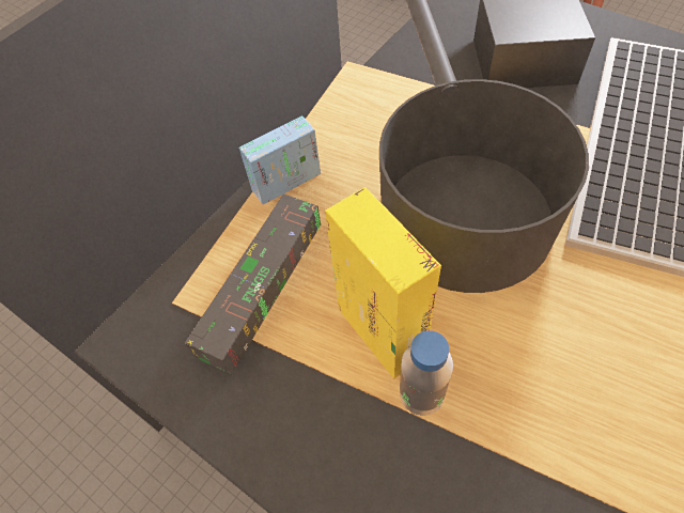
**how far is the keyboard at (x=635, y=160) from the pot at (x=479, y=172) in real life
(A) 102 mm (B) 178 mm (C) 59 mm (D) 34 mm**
B

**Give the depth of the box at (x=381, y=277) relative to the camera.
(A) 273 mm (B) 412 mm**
B

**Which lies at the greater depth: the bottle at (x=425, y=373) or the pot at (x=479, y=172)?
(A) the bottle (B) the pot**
B

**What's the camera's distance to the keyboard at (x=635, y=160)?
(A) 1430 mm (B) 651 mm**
B

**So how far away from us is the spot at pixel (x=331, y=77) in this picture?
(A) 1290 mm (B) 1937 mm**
A

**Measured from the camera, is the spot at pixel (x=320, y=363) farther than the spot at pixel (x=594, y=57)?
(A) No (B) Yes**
A

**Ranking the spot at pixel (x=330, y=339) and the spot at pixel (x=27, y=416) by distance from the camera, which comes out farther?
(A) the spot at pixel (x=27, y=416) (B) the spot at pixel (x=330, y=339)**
A

